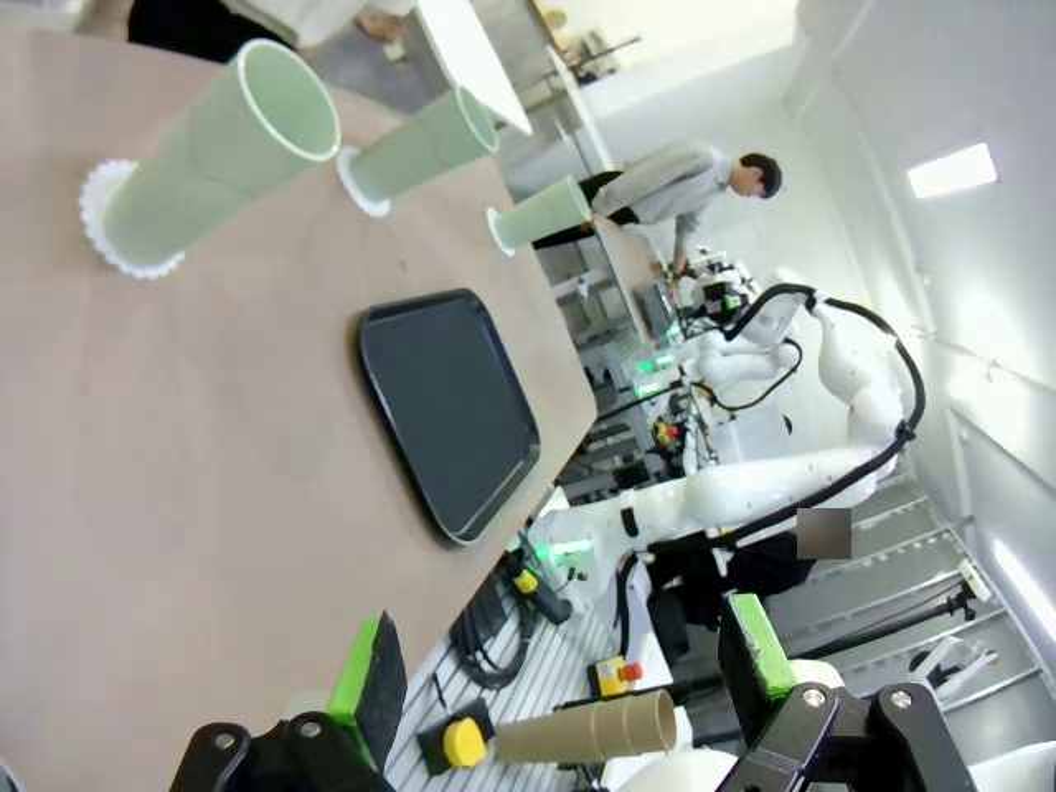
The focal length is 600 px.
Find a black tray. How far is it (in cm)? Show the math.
Pixel: (449, 396)
Opposite edges: (407, 302), (497, 508)
Apparent size = √((497 - 407)² + (508 - 302)²) = 225 px
True size ≈ 26.0 cm
Depth = focal length · true size / apparent size = 600 · 26.0 / 225 = 69.3 cm
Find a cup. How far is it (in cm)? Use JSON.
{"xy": [261, 124], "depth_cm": 26.7}
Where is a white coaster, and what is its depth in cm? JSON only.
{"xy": [111, 174], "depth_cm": 33.7}
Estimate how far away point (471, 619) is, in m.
0.812
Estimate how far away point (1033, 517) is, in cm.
262.4
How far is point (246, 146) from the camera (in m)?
0.277
